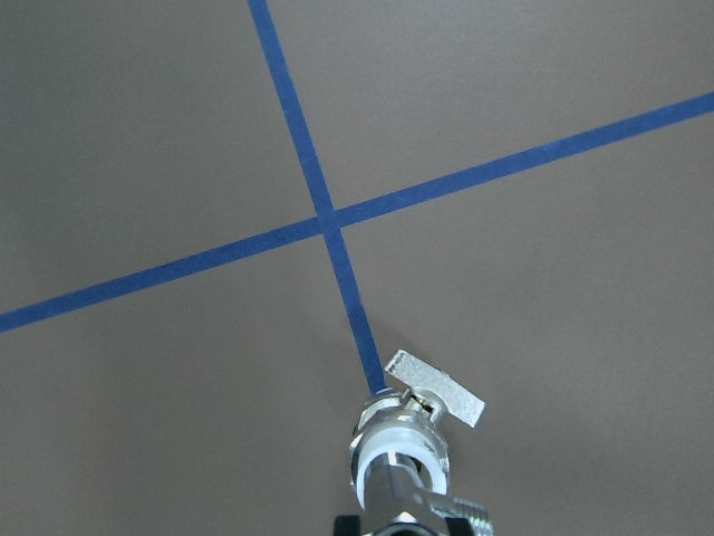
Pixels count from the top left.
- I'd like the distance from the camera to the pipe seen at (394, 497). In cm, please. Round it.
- 17 centimeters
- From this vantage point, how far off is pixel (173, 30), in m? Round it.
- 0.29 meters
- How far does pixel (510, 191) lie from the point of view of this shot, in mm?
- 280 millimeters
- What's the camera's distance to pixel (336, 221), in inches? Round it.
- 11 inches
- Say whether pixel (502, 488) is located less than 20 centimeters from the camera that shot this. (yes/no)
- no
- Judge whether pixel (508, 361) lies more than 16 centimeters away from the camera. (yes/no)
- yes
